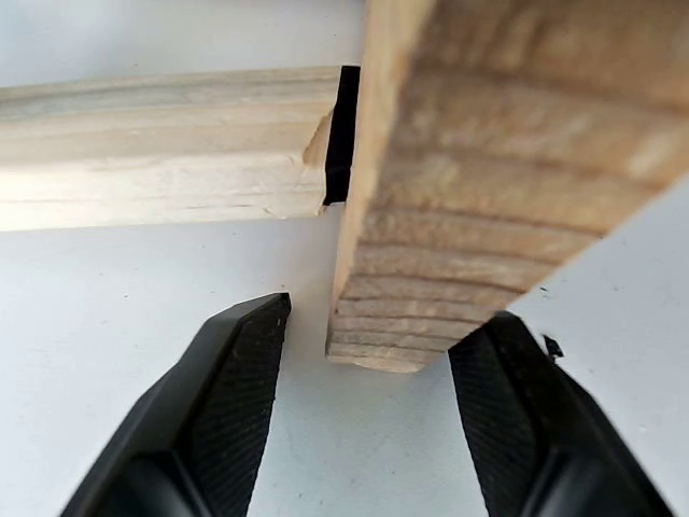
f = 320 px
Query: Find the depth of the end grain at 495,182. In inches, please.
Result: Approx. 1.4 inches
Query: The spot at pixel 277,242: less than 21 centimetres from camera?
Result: Yes
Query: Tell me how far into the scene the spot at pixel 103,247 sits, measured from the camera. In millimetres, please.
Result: Approx. 99 millimetres
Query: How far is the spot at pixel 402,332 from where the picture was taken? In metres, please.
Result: Approx. 0.072 metres
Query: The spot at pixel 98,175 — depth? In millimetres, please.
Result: Approx. 87 millimetres
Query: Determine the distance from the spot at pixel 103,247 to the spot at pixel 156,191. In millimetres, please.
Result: Approx. 26 millimetres
